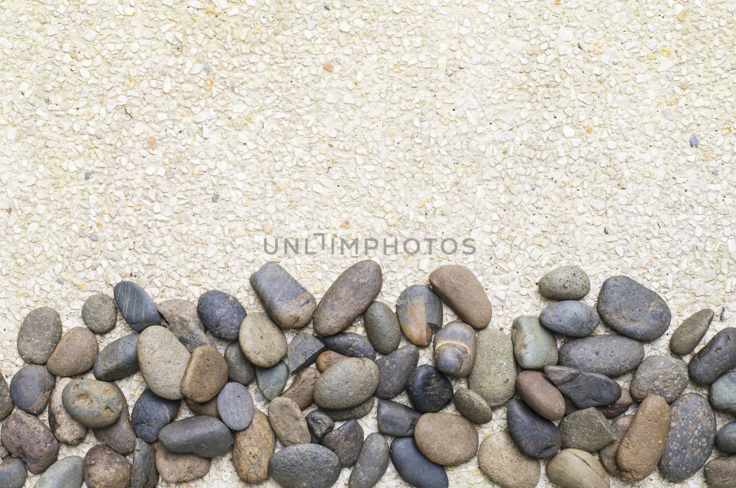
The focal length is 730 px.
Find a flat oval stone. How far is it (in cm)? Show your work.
Position in the image: (688, 437)
Endpoints: (677, 480), (699, 394)
Size in the image = sqrt((699 - 677)^2 + (480 - 394)^2) = 89 px
Real size: about 5.8 cm
Depth = focal length * real size / size in the image = 730 * 5.8 / 89 = 47.6 cm
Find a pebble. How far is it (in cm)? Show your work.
Position in the image: (602, 354)
Endpoints: (559, 354), (643, 354)
Size in the image = 643 - 559 = 84 px
Real size: about 5.5 cm
Depth = focal length * real size / size in the image = 730 * 5.5 / 84 = 47.8 cm
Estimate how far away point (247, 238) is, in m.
0.504
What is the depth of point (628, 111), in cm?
51.1
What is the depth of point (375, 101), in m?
0.513
